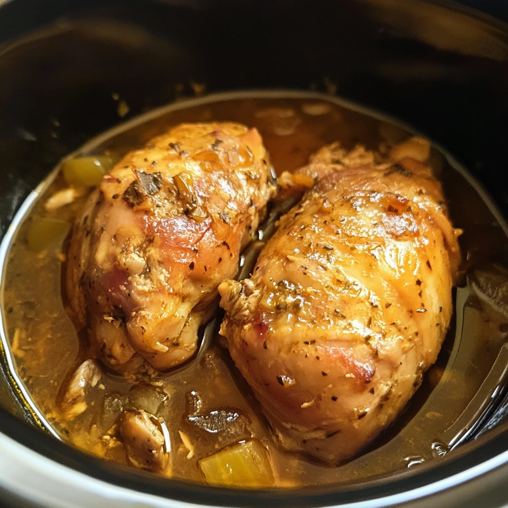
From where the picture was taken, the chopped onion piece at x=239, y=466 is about 317 millimeters away.
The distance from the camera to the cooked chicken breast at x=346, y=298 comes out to 311 millimeters.
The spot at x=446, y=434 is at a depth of 330 millimeters.
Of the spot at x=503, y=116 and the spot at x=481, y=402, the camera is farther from the spot at x=503, y=116.
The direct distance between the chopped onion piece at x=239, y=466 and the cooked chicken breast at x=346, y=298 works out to 80 millimeters.
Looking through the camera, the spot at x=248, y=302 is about 321 millimeters away.
